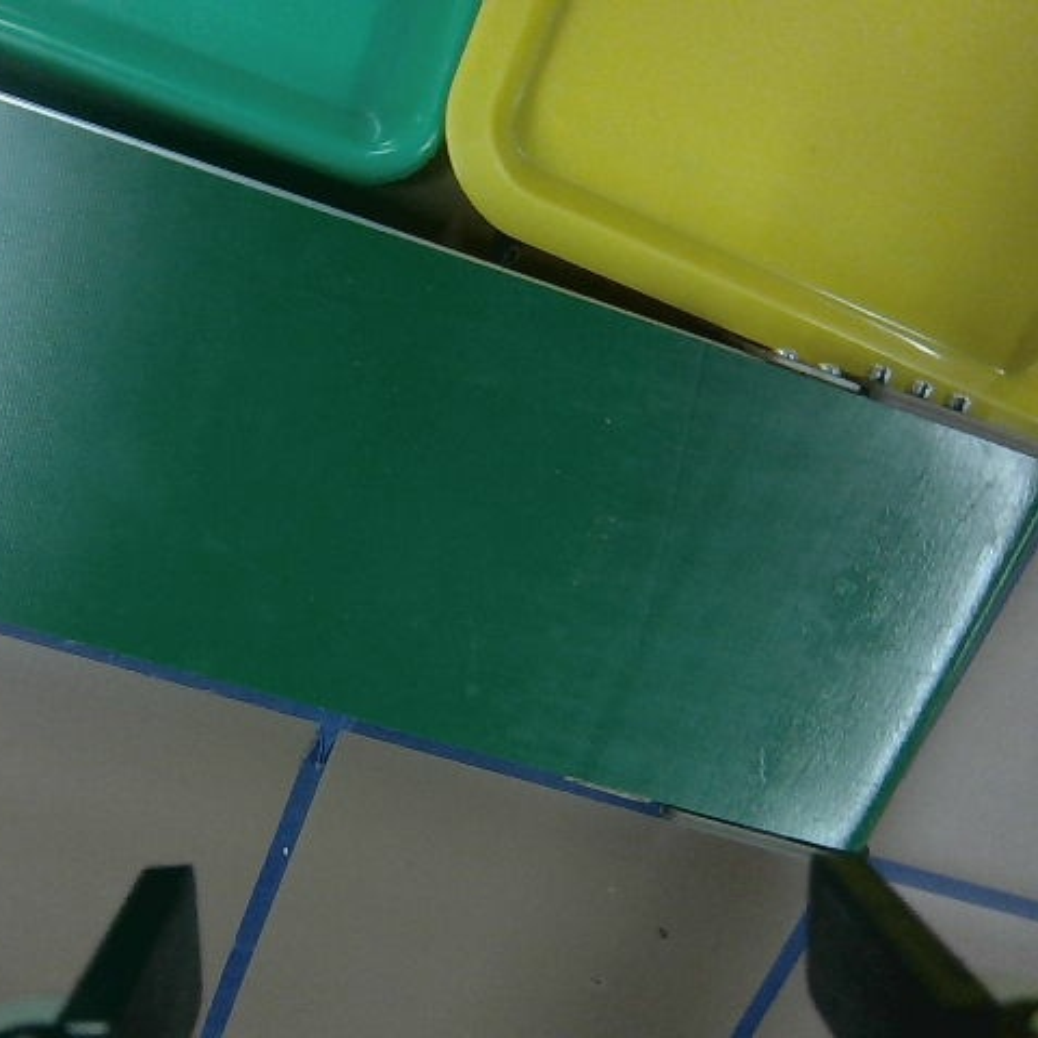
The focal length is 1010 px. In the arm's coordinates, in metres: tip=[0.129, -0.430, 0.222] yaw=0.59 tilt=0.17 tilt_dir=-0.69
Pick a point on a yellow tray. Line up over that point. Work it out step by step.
Yellow tray: at (857, 182)
Spot straight below the gripper: (433, 566)
Gap right in the picture ≈ 0.153 m
Gap up in the picture ≈ 0.114 m
Picture right, in the arm's axes = (cos(yaw), sin(yaw)) = (cos(0.59), sin(0.59)) = (0.831, 0.556)
Picture up, in the arm's axes = (-sin(yaw), cos(yaw)) = (-0.556, 0.831)
Move = gap right · picture right + gap up · picture up = 0.153 · (0.831, 0.556) + 0.114 · (-0.556, 0.831) = (0.064, 0.180) m
New position = tip + move = (0.129, -0.430) + (0.064, 0.180) = (0.193, -0.250) m
Length of the move = √(0.064² + 0.180²) = 0.191 m
Lined up before moving (within 0.02 m)? 0.191 ≥ 0.02, so no
